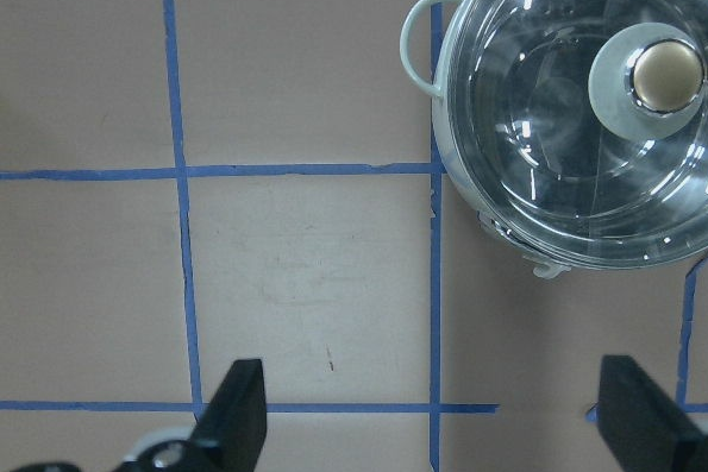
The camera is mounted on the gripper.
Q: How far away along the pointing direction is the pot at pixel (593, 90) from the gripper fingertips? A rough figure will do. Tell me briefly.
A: 20 cm forward.
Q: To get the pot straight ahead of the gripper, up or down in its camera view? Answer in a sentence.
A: Shift up.
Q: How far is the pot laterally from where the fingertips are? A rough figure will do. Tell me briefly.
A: 11 cm to the right, approximately.
